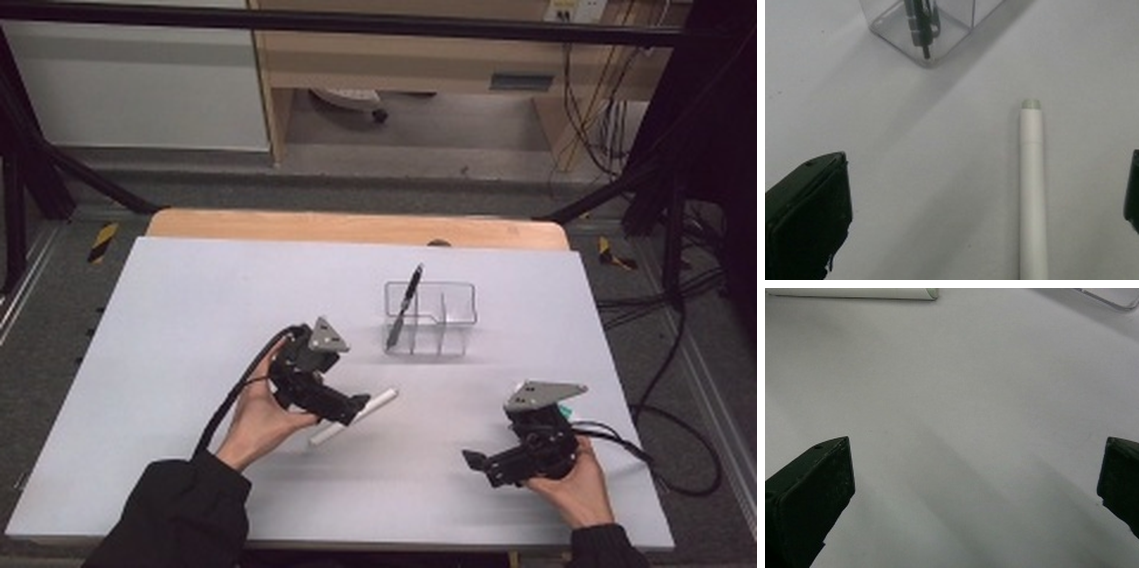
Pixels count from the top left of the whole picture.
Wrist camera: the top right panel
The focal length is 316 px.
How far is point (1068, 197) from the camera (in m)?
0.165
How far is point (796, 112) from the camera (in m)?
0.187
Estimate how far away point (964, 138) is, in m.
0.180
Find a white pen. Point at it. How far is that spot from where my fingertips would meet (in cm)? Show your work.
Where the fingertips would meet: pixel (982, 167), depth ≈ 11.4 cm
White pen: pixel (1033, 212), depth ≈ 15.0 cm
Ahead = object depth − fingertip depth = 15.0 − 11.4 = 3.6 cm
Right of the fingertips ≈ 2.8 cm
Down from the fingertips ≈ 2.4 cm
Total distance = √(ahead² + right² + down²) = √(3.6² + 2.8² + 2.4²) = 5.2 cm
